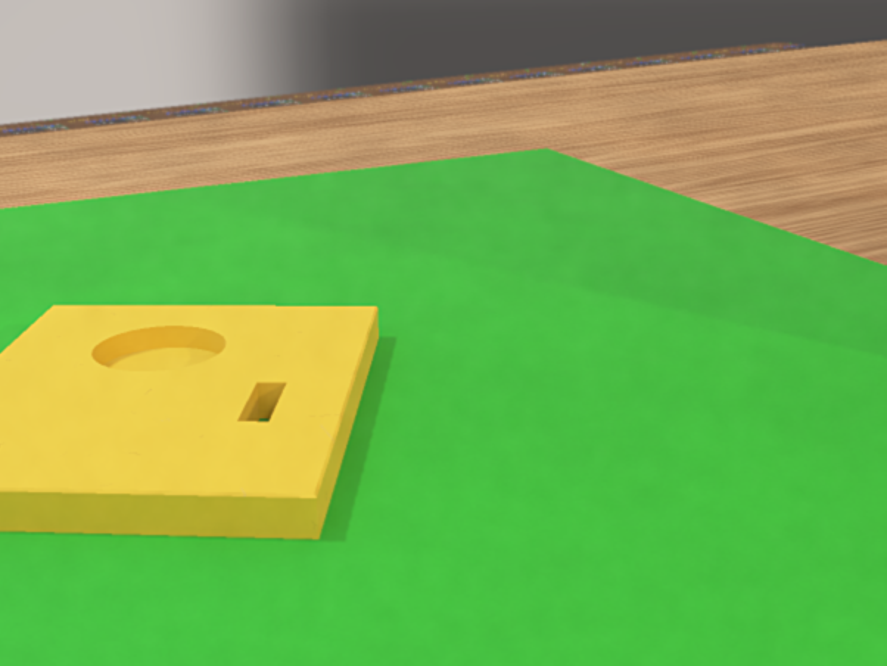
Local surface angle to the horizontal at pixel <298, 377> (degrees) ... 0 degrees
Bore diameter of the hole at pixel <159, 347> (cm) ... 3.1 centimetres
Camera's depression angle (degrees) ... 19 degrees
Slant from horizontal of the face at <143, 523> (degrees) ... 90 degrees
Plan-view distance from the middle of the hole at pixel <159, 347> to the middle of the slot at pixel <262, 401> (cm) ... 4.4 centimetres
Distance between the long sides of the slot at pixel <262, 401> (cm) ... 0.6 centimetres
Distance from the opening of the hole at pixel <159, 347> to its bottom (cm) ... 0.6 centimetres
